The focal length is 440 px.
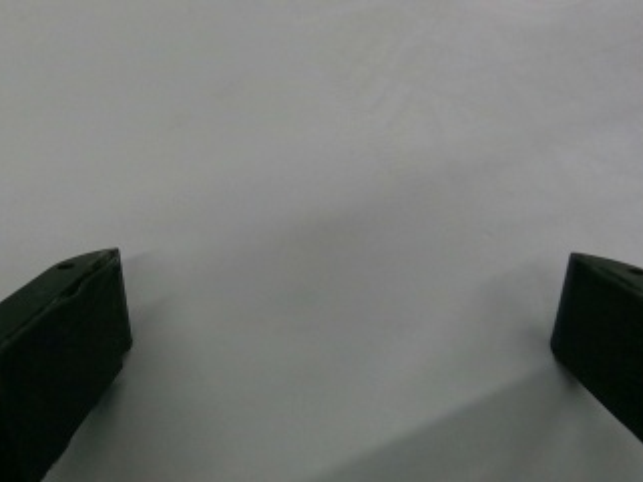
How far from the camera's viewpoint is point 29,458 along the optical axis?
57 millimetres

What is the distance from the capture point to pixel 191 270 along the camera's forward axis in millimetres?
106

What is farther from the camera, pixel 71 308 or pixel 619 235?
pixel 619 235

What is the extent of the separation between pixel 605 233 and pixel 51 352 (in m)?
0.126

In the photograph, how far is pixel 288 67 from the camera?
0.450ft

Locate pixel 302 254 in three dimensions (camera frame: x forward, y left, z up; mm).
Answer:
(109, 5, -3)

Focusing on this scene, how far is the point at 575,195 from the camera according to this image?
0.121 metres

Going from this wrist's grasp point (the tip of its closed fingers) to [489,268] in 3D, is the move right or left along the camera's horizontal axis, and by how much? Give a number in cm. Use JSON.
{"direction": "right", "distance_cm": 3.8}

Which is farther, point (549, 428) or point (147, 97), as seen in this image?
point (147, 97)

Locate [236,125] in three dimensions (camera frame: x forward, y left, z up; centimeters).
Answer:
(12.6, 2.5, 3.4)

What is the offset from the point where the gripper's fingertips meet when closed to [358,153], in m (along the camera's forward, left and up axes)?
(0.010, -0.008, 0.032)

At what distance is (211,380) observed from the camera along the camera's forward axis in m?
0.095

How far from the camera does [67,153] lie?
0.119 metres

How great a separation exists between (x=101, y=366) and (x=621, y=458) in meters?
0.104

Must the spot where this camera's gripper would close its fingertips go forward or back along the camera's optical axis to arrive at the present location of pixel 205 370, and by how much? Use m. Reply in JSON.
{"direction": "back", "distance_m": 0.018}

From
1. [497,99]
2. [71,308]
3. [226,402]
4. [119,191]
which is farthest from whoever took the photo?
[497,99]

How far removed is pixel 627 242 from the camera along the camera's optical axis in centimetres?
11.5

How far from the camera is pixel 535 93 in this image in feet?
0.447

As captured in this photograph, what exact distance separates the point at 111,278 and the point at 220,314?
0.097 ft

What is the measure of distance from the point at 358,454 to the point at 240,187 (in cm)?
7.1

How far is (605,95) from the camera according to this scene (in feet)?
0.450

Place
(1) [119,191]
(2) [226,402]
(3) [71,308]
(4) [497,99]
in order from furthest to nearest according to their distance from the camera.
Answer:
1. (4) [497,99]
2. (1) [119,191]
3. (2) [226,402]
4. (3) [71,308]

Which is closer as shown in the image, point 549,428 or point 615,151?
point 549,428

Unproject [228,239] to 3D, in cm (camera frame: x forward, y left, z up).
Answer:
(11.0, 2.4, 0.0)

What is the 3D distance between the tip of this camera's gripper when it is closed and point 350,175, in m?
0.027

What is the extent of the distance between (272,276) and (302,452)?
1.56 inches

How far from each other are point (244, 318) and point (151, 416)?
29 mm
